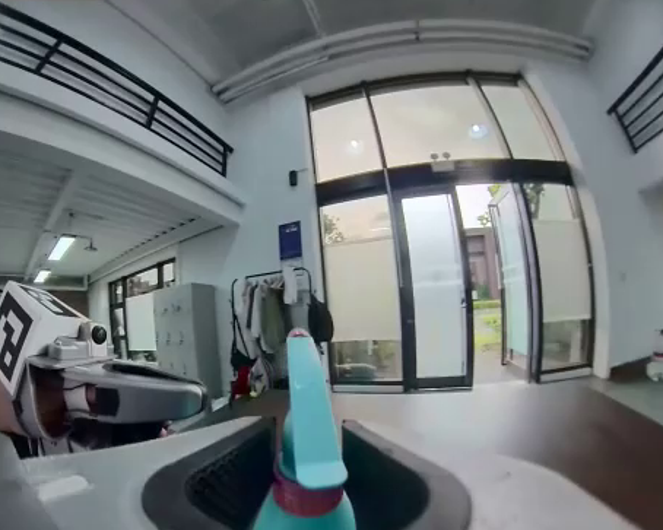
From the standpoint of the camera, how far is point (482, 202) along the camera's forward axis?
2.682 meters

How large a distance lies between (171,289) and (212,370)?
3.927 ft

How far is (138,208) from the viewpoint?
2234 millimetres

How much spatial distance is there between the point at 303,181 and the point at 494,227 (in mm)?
2565

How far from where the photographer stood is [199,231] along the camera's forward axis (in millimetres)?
2902

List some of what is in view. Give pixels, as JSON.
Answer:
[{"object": "spray bottle", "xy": [297, 519]}]

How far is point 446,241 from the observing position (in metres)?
2.445

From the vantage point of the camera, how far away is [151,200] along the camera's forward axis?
7.233ft

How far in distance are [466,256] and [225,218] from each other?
9.365 ft

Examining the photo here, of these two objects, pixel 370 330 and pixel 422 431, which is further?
pixel 370 330

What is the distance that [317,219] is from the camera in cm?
276.1

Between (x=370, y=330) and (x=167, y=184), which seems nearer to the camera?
(x=167, y=184)

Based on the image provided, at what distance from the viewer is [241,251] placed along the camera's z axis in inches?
107.43

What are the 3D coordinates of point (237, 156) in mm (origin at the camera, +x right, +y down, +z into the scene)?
(-1328, -1625, 3005)

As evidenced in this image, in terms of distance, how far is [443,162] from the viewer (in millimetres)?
2478

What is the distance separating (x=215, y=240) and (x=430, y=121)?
10.822 ft

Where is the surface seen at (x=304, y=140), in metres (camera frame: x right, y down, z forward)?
(-0.325, -1.638, 2.792)

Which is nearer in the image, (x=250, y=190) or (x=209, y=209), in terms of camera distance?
(x=209, y=209)
